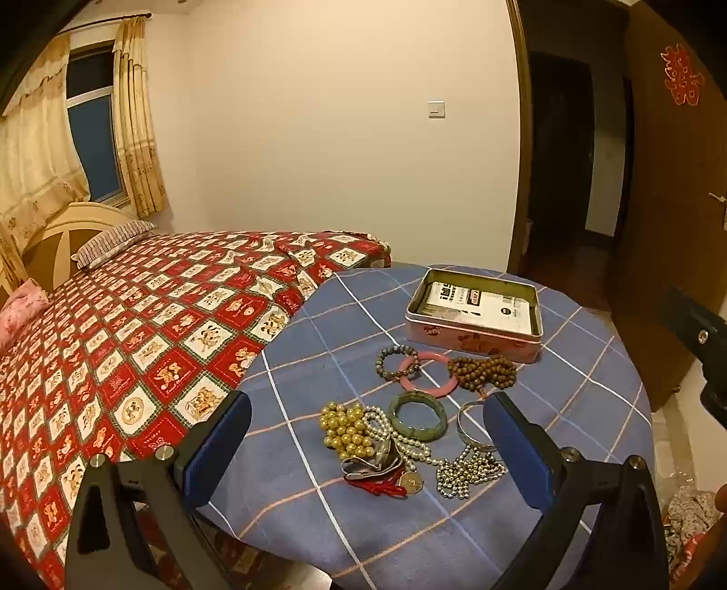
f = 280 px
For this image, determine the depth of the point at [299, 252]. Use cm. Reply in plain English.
The range from the camera to the point at [299, 252] is 68.7 cm.
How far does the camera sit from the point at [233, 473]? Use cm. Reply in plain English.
From the viewpoint of this photo, the point at [233, 473] is 23.1 cm away.
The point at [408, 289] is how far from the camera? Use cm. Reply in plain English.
The range from the camera to the point at [408, 289] is 51.2 cm.
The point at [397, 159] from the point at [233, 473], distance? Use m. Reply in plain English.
The point at [397, 159] and the point at [233, 473] sit about 1.539 m from each other.
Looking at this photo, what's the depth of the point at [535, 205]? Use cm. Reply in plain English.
Seen from the camera, the point at [535, 205] lies at a depth of 239.7 cm.
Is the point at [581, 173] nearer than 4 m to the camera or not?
Yes.
